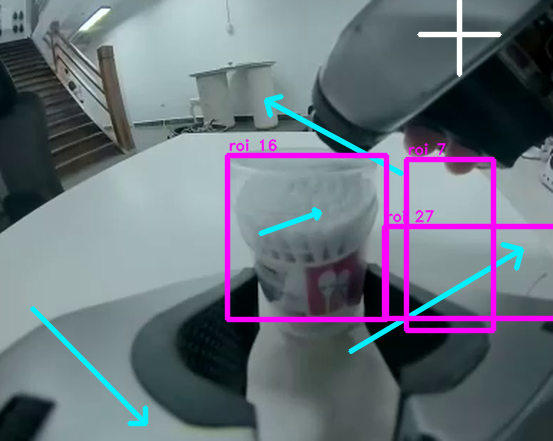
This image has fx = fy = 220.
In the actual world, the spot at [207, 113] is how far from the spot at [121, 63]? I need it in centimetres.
280
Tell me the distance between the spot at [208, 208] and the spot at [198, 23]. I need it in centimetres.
340
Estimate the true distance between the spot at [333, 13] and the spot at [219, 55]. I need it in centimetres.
159
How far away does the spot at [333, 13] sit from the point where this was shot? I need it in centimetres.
156
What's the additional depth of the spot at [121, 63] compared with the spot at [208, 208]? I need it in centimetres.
282
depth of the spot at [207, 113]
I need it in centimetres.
237
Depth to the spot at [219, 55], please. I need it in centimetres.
233
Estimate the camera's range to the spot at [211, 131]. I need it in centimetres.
218
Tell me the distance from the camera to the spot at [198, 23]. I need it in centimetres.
213
